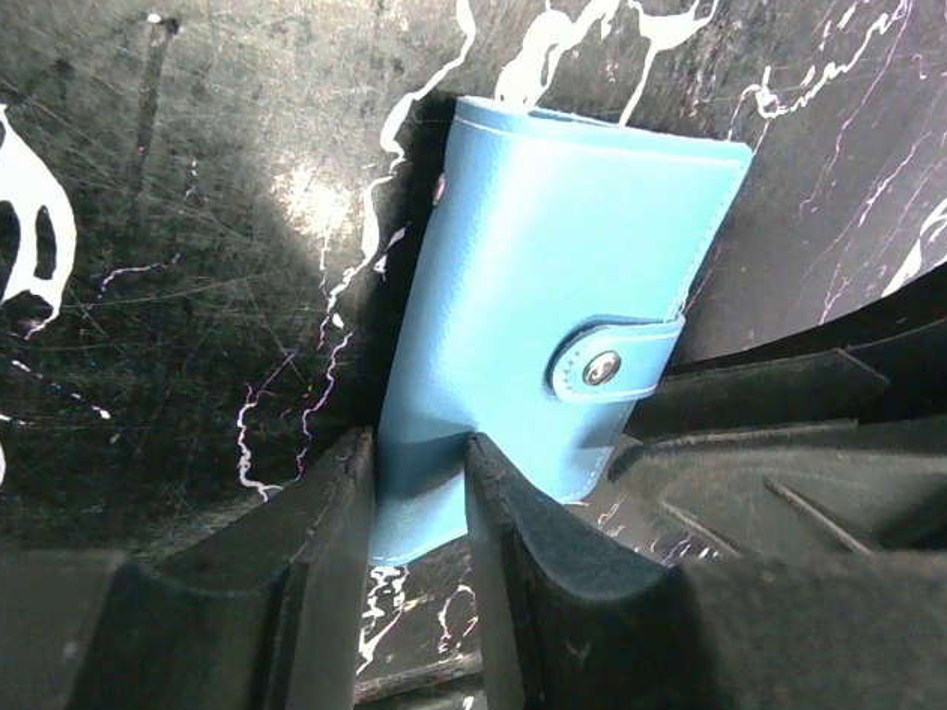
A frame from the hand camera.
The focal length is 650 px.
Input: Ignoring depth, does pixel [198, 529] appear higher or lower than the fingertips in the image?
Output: lower
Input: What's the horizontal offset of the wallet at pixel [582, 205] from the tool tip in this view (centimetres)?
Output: right: 3.1cm
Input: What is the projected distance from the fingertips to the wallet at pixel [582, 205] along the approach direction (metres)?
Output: 0.018m
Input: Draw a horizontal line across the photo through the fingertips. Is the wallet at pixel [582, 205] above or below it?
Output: above
